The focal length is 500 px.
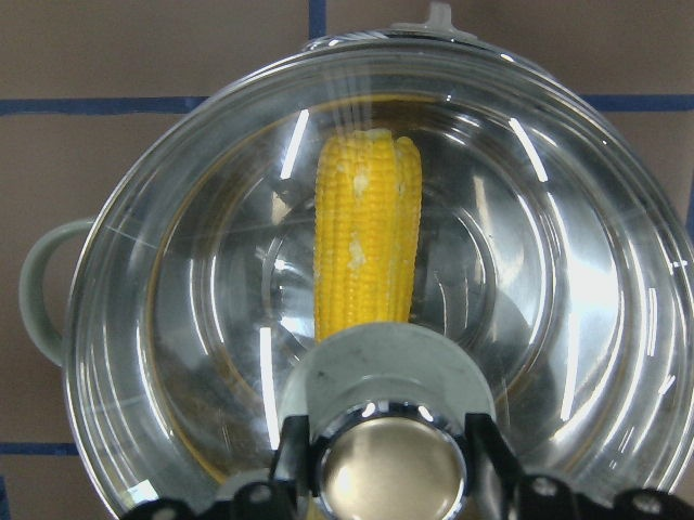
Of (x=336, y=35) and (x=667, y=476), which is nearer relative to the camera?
(x=667, y=476)

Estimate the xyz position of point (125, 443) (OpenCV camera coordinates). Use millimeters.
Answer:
(-95, 77, 214)

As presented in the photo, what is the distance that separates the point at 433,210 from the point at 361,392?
6.66 inches

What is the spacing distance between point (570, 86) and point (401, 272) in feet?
0.551

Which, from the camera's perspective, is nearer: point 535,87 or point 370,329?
point 370,329

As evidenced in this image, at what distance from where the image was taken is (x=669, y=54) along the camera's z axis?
0.299 meters

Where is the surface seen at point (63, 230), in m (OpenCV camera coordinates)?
(-0.116, -0.013, 0.205)

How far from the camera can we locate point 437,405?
142mm

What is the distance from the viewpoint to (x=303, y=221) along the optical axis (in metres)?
0.284

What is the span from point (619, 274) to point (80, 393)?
0.233 meters

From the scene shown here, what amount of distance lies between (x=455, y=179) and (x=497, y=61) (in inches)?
3.98

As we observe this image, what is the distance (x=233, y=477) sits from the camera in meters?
0.254

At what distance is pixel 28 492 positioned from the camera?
353 millimetres

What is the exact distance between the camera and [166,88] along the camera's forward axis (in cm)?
30.7

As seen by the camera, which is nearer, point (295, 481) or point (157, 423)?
point (295, 481)

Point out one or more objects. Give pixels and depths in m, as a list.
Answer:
- cream-gold knob (393, 470): 0.136 m

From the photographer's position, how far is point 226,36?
300 mm

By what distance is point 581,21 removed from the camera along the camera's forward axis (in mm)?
296
